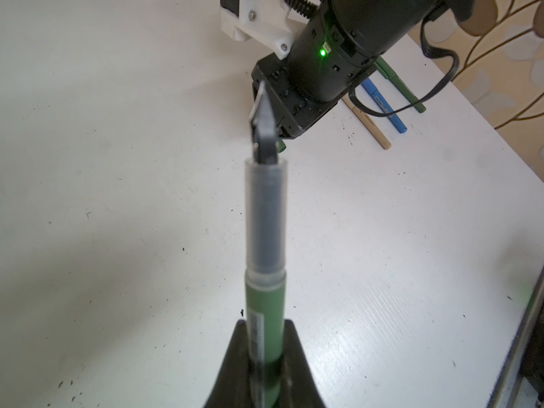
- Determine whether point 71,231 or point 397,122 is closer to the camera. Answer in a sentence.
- It's point 71,231.
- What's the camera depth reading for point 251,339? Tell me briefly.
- About 2.7 in.
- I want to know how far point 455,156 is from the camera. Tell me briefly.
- Around 15.7 in.
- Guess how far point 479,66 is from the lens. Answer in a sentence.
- Its depth is about 19.6 in.
